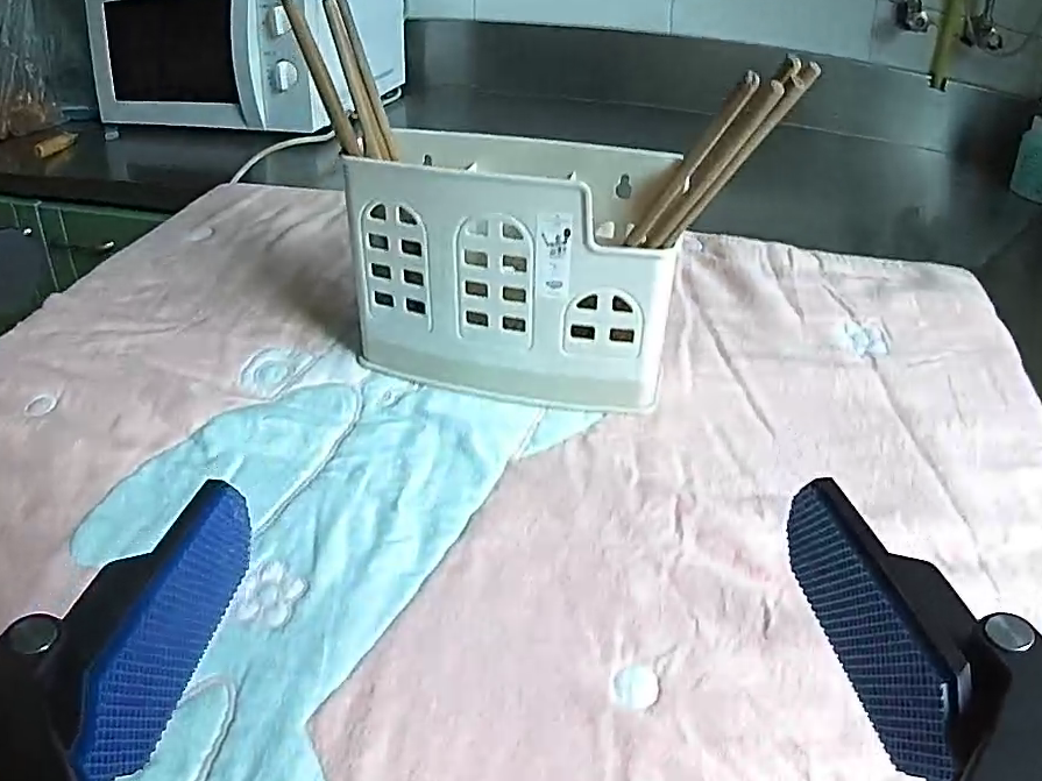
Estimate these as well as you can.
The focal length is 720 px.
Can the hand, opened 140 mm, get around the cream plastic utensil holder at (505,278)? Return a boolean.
False
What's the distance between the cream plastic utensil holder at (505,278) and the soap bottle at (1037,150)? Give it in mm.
905
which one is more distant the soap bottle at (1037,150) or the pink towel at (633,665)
soap bottle
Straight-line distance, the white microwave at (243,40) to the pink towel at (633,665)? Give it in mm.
874
